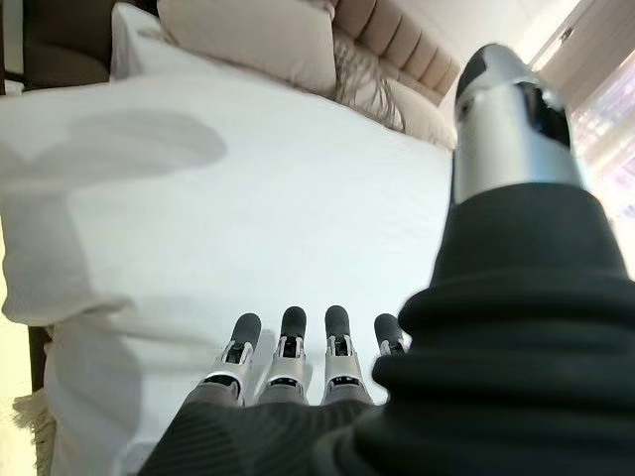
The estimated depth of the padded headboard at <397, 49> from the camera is 1.45 m.
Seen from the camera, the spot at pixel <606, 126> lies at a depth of 1.89 m.
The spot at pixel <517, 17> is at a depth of 1.86 m.
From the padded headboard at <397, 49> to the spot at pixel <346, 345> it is 1.69 m.
